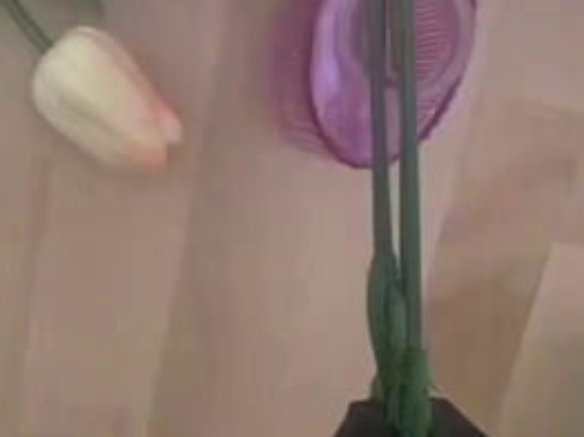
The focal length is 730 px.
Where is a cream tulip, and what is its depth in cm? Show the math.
Pixel: (108, 94)
Opposite edges: (49, 48), (164, 163)
Size in pixels = √((164 − 49)² + (163 − 48)²) = 163 px
True size ≈ 4.5 cm
Depth = focal length × true size ÷ size in pixels = 730 × 4.5 ÷ 163 = 20.2 cm
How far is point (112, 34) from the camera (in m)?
0.226
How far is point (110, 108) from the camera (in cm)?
20.6
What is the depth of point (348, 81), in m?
0.177
